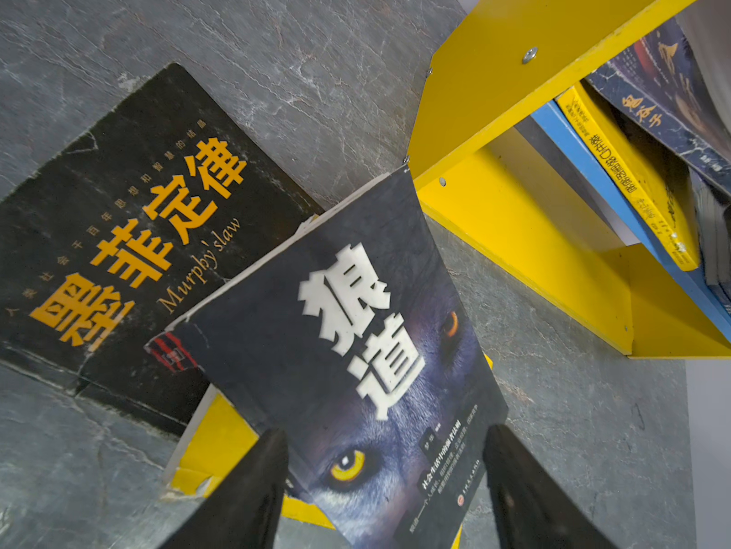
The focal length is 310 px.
What's the distance to the yellow book @ x=221, y=442 from the camera position?
Options: 7.3 cm | 14.5 cm
-> 14.5 cm
dist the wolf-cover book @ x=364, y=333 to the spot at pixel x=233, y=290?
Options: 4.8 cm | 7.6 cm
-> 7.6 cm
Answer this for the image: the spot at pixel x=399, y=226 closer to the camera than the spot at pixel x=710, y=178?
Options: Yes | No
-> Yes
Depth to the spot at pixel x=233, y=290, please.
Options: 13.5 cm | 21.0 cm | 32.8 cm
-> 13.5 cm
What is the distance between the camera and the wolf-cover book @ x=364, y=333?
Options: 17.9 cm | 5.4 cm | 9.9 cm
-> 17.9 cm
What is the depth value of the spot at pixel x=489, y=95?
Options: 37.9 cm | 22.8 cm | 13.7 cm
-> 22.8 cm
Tell me the distance between the yellow book @ x=221, y=442 and the spot at pixel x=399, y=226.
Options: 48.0 cm | 25.8 cm | 13.8 cm | 89.4 cm
-> 13.8 cm
The spot at pixel x=408, y=232 — depth?
Options: 65.0 cm | 19.5 cm | 35.6 cm
-> 19.5 cm
